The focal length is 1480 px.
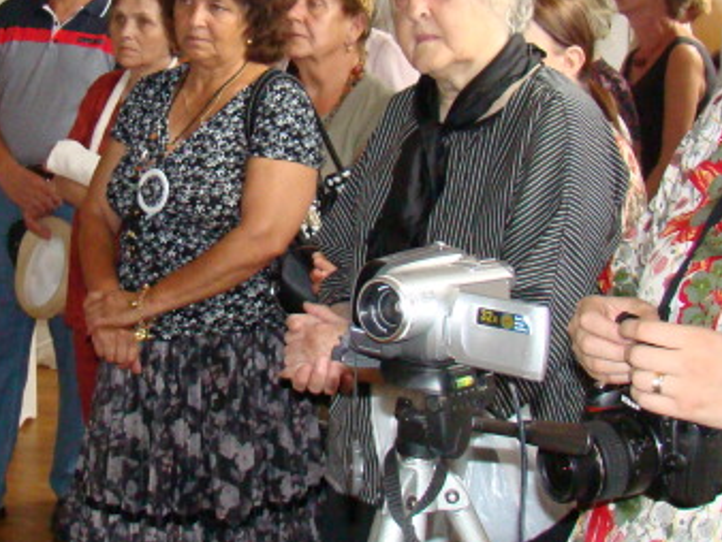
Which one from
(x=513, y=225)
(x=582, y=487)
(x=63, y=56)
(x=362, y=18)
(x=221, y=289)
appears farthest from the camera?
(x=63, y=56)

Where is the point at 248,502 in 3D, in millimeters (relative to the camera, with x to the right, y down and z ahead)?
(-217, 441, 2857)

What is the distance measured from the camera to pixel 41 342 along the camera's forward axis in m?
6.15

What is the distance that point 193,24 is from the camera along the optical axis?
2.82 m

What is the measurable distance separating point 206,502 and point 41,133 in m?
1.60

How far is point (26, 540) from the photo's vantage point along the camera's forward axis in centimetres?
407

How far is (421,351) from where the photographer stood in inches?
56.6

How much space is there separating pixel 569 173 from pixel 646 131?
8.57 feet

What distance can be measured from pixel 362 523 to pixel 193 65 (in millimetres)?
1054

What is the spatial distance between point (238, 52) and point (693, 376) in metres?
1.79

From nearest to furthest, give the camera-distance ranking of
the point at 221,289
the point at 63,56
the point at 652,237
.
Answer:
the point at 652,237 < the point at 221,289 < the point at 63,56

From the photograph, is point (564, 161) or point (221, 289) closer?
point (564, 161)

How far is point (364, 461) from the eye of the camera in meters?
2.15

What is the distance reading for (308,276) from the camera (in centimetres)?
249

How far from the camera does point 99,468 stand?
9.39 ft

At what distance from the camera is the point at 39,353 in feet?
20.0

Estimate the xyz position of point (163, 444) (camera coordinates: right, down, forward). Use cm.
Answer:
(-38, 33, 284)

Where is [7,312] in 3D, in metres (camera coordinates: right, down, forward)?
(-1.00, 0.12, 4.13)

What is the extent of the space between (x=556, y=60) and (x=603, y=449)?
1.73 meters

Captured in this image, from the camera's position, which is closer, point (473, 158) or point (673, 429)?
point (673, 429)

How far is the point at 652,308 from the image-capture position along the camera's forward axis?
4.58 ft

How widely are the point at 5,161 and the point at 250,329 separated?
144 centimetres

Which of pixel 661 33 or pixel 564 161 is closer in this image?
pixel 564 161
